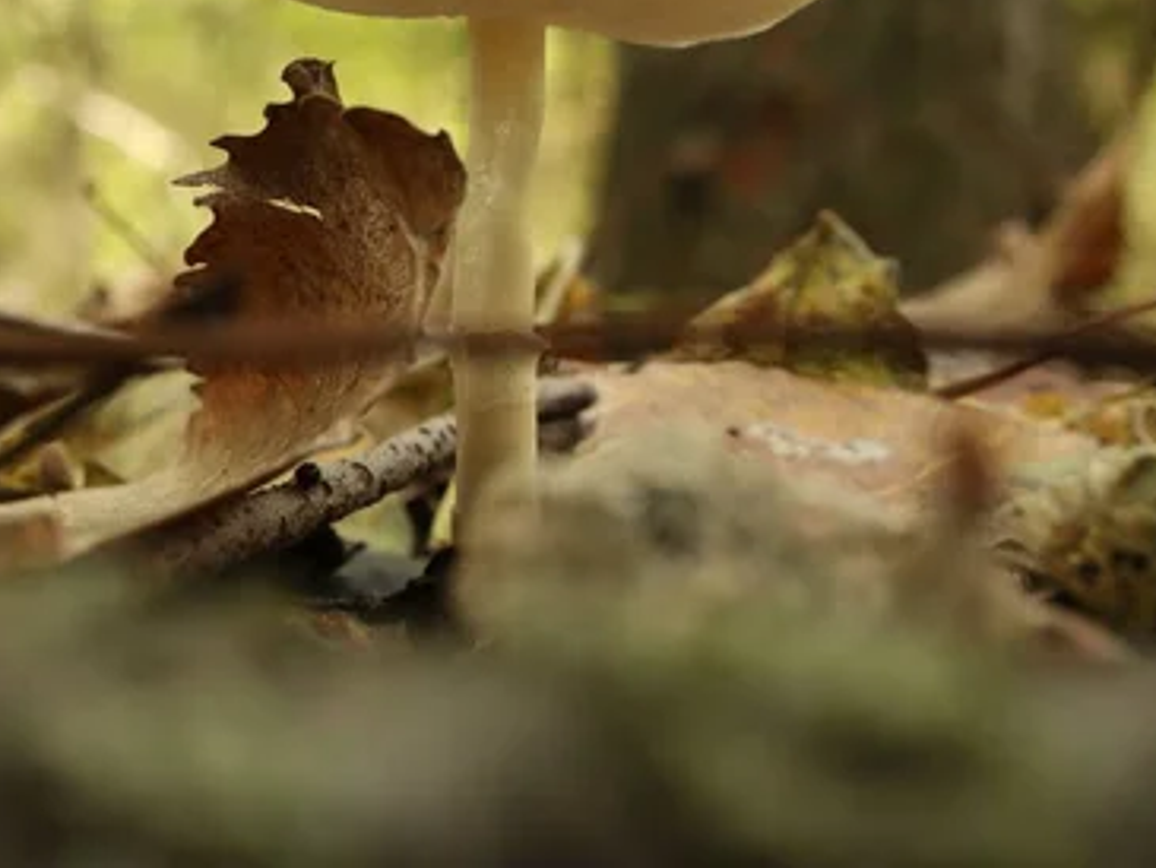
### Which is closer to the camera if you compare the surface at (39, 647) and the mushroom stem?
Comparing the surface at (39, 647) with the mushroom stem, the nearer to the camera is the surface at (39, 647).

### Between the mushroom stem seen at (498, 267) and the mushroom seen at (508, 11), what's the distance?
Between the mushroom stem seen at (498, 267) and the mushroom seen at (508, 11), the distance is 33 millimetres.

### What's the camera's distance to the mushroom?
The estimated depth of the mushroom from the camera is 324 millimetres.

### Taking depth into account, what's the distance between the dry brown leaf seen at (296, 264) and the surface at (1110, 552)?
The Euclidean distance from the dry brown leaf seen at (296, 264) to the surface at (1110, 552) measures 96 millimetres.

